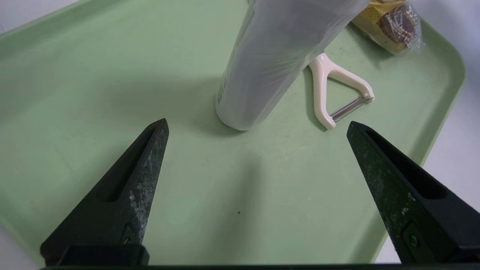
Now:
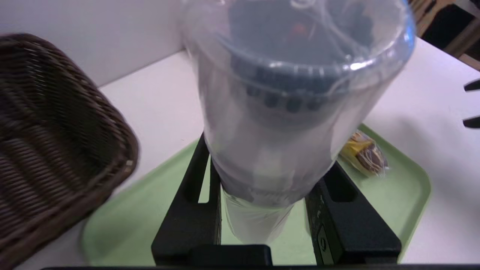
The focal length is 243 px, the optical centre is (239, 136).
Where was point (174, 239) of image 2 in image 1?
on the gripper
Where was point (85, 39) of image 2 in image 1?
out of view
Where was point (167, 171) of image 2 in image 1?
[87, 22]
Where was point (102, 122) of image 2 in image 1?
out of view
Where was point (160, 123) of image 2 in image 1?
out of view
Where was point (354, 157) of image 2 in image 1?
[376, 25]
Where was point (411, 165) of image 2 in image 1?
[440, 48]
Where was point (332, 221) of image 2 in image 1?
on the gripper
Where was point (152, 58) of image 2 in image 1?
out of view
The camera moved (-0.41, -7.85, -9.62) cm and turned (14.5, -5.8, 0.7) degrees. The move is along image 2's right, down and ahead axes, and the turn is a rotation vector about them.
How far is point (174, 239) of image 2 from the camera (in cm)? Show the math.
Match in image 1: it moves with the camera, so can't triangulate
Depth ≈ 9.0 cm
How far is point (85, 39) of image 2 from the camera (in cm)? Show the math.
Match in image 1: out of view, so can't triangulate
Depth ≈ 29.4 cm
